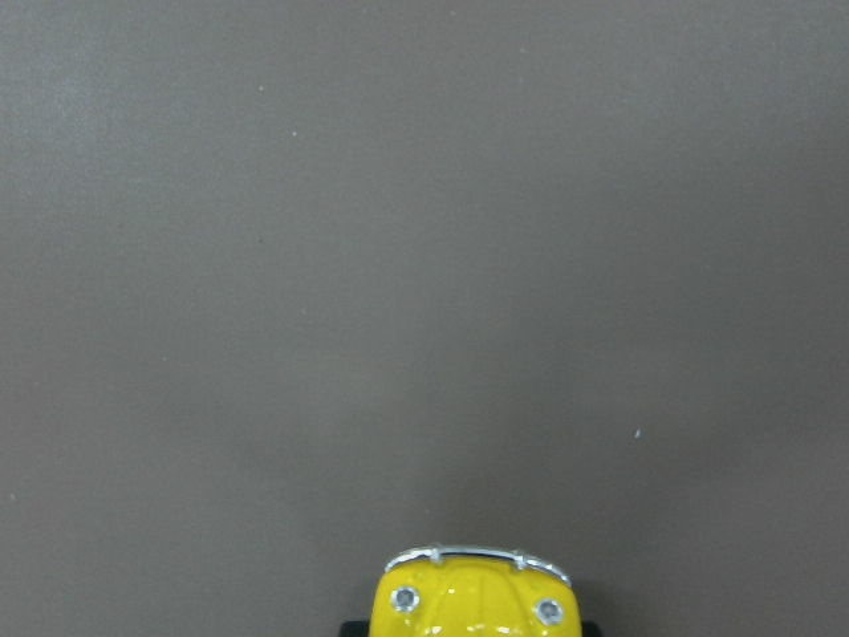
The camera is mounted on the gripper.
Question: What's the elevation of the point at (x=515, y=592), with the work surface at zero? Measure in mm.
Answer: Its height is 43 millimetres.

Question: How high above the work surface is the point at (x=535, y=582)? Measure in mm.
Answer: Its height is 40 millimetres.

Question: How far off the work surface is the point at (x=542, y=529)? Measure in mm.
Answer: It's 0 millimetres up.

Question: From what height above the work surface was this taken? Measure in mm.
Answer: It's 182 millimetres up.

